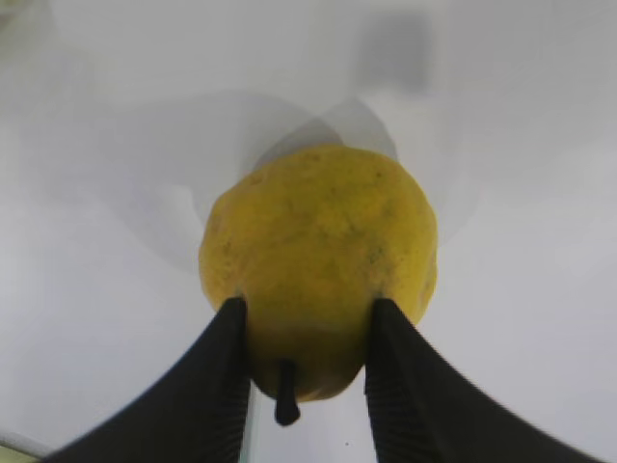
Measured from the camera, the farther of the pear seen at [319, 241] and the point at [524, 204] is the point at [524, 204].
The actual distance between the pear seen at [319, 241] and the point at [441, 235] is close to 86 mm.
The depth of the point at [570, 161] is 182 mm.
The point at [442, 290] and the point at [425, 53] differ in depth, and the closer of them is the point at [425, 53].
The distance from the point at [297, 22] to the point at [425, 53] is 46 mm.
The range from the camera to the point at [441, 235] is 188 mm.
